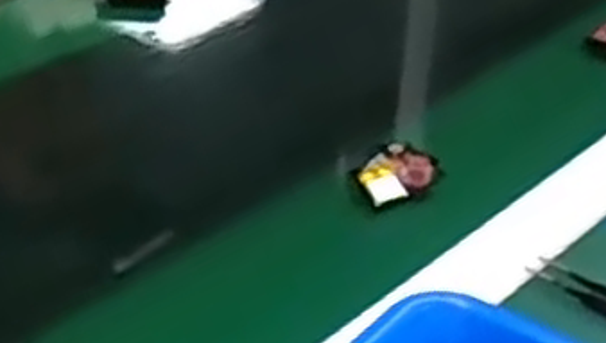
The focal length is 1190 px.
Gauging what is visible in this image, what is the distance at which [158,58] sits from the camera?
1.38 metres

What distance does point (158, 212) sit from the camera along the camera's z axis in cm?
138.8

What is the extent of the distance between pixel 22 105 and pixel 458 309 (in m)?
0.89

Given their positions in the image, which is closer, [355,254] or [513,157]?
[355,254]

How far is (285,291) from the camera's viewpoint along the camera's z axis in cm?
57.2

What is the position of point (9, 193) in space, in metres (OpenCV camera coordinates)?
(-0.328, 0.024, 1.318)

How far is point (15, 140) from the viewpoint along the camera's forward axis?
1311mm

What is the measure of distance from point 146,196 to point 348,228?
791 millimetres

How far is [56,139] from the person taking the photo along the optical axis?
1330 mm

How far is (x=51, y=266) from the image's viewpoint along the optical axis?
4.387ft

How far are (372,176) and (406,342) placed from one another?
0.15 meters

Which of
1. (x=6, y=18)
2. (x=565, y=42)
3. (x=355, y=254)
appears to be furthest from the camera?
(x=6, y=18)

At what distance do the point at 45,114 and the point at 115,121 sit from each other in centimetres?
8.2

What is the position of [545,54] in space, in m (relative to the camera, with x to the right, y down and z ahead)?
(0.160, -0.077, 0.793)

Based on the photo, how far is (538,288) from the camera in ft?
1.91

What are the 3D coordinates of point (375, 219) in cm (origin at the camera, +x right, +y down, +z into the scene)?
(3.8, 2.6, 62.4)

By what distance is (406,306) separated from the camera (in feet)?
1.70

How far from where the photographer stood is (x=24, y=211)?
1.32 meters

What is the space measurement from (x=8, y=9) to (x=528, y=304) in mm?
859

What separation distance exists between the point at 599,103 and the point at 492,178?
0.441 ft

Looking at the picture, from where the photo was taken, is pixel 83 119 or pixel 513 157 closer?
pixel 513 157

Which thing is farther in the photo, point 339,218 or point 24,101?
point 24,101

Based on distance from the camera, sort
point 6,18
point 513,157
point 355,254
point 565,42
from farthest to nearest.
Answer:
point 6,18 → point 565,42 → point 513,157 → point 355,254
